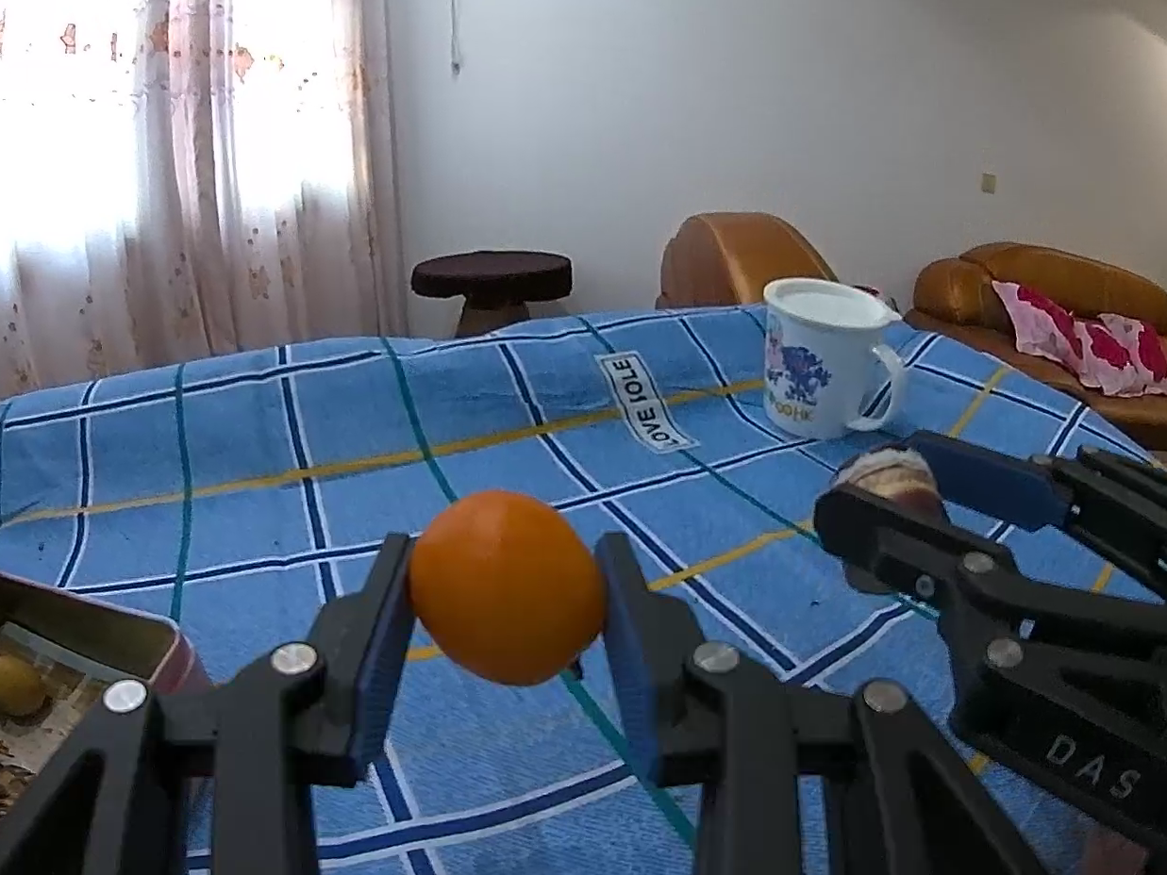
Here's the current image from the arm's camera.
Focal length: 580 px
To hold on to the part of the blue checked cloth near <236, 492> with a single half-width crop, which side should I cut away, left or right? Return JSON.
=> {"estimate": "right"}
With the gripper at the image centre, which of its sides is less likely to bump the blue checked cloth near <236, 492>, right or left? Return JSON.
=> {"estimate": "right"}
